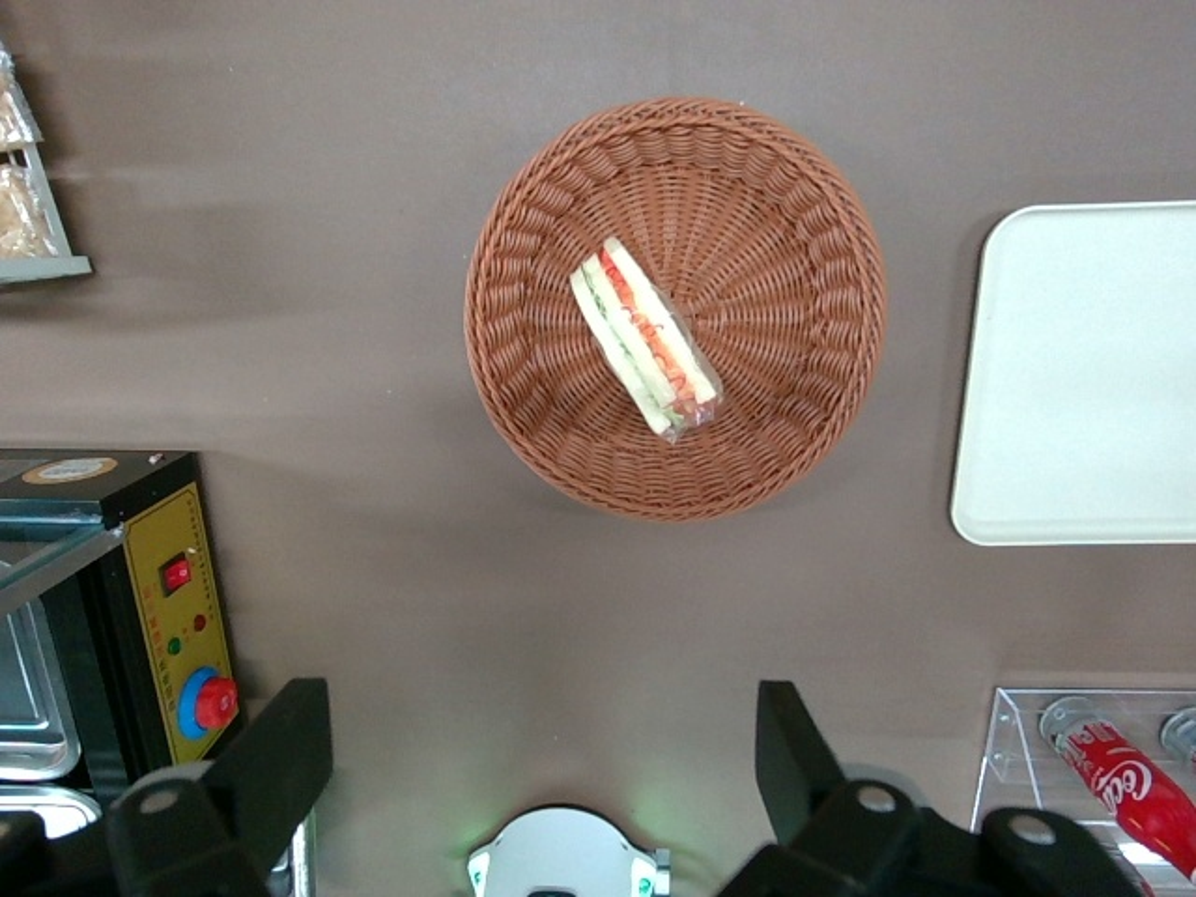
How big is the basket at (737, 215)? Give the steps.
Physical size ≈ 29.0 cm
Opposite edges: (675, 99), (675, 520)
Apparent size = 520 − 99 = 421 px
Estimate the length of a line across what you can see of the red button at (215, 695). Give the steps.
Physical size ≈ 4.2 cm
Opposite edges: (215, 677), (215, 727)
Apparent size = 727 − 677 = 50 px
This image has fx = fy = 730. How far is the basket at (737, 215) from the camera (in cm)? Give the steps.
Depth = focal length × physical size ÷ apparent size = 730 × 29.0 ÷ 421 = 50.3 cm
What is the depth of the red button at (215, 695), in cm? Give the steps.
Depth = focal length × physical size ÷ apparent size = 730 × 4.2 ÷ 50 = 61.3 cm
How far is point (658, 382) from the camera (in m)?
0.46
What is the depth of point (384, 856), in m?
0.74
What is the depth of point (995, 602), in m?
0.62
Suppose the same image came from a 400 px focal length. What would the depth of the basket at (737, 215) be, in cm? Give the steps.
Depth = focal length × physical size ÷ apparent size = 400 × 29.0 ÷ 421 = 27.6 cm
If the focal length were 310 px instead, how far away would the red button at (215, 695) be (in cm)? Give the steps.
Depth = focal length × physical size ÷ apparent size = 310 × 4.2 ÷ 50 = 26.0 cm
